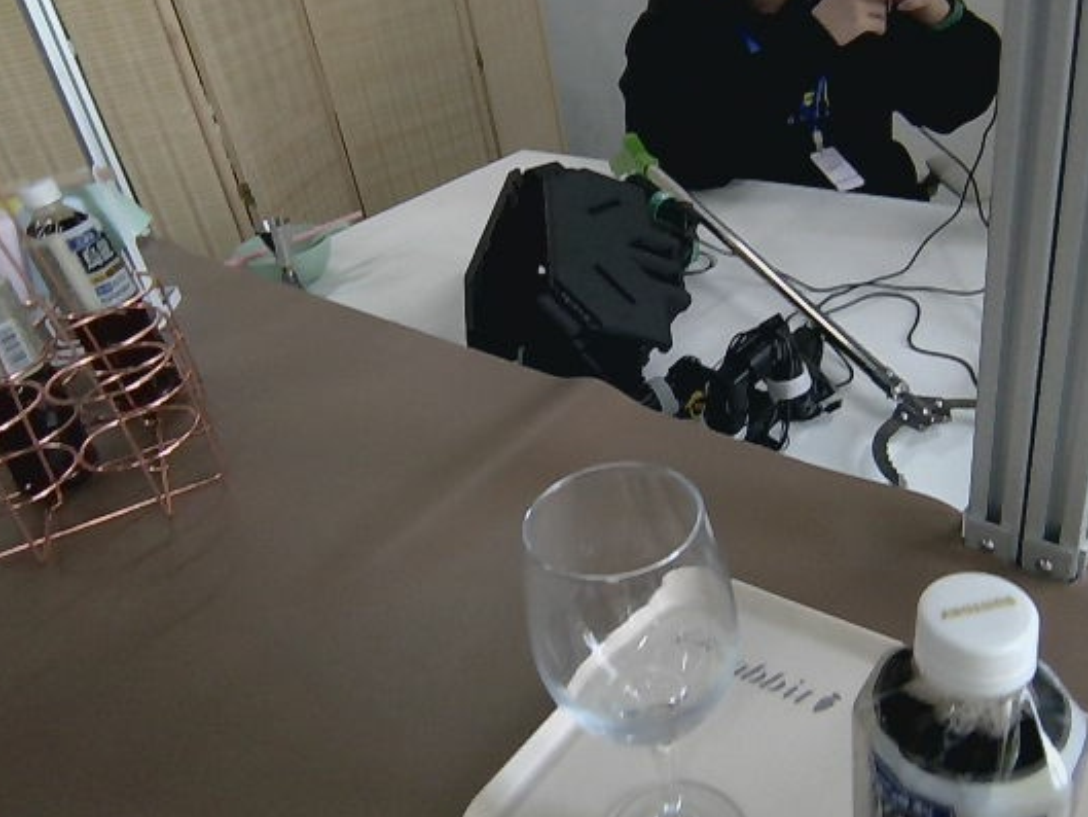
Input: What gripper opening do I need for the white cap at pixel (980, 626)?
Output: Around 2.3 centimeters
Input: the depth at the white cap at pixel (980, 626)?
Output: Around 19.1 centimeters
